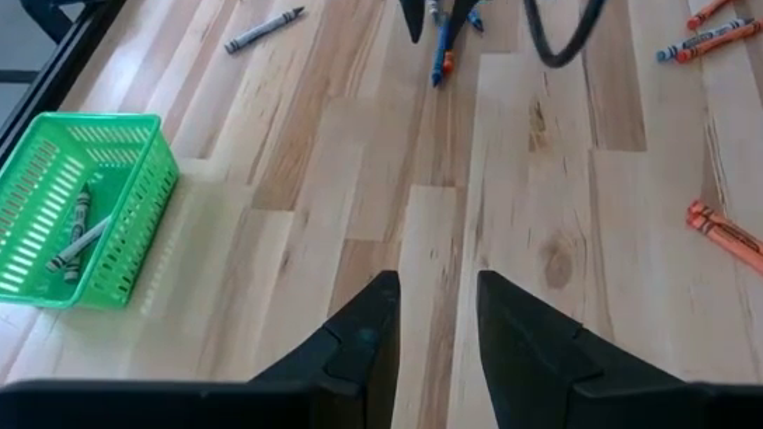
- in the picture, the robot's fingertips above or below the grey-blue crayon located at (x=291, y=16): below
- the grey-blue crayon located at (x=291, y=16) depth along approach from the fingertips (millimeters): 407
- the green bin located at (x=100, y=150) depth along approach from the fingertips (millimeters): 279
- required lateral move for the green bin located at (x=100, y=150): left
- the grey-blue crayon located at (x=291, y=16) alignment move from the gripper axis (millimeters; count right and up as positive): [-124, 90]
